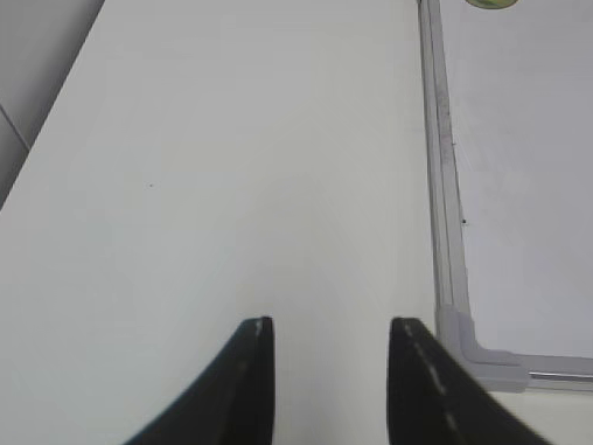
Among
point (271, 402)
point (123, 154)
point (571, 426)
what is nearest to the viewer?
point (271, 402)

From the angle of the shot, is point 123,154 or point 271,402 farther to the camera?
point 123,154

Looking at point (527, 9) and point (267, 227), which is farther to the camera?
point (527, 9)

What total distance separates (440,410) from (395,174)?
378 millimetres

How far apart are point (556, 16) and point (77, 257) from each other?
19.60 inches

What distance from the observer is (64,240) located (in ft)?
1.355

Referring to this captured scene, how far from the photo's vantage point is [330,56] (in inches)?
21.59

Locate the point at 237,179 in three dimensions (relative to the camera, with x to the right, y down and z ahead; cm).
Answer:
(-4.6, -3.4, 44.8)

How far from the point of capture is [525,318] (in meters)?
0.365

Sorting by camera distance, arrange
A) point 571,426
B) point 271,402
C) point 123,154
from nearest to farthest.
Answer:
point 271,402 → point 571,426 → point 123,154

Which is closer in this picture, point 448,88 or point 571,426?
point 571,426

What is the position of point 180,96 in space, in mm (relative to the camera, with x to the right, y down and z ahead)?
(-103, -112, 512)

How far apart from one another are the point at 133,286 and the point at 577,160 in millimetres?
348

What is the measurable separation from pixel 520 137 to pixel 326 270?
20.6 cm

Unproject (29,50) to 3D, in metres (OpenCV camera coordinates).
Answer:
(-0.233, -0.150, 0.511)

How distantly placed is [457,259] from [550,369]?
90mm

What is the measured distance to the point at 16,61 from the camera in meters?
0.493

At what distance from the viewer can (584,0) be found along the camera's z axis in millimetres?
582

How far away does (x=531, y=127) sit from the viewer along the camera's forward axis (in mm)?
472

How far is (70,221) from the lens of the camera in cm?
42.4

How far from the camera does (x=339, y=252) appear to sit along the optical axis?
402 millimetres

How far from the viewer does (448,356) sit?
9.6 centimetres

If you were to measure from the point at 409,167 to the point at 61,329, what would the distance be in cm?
27.6
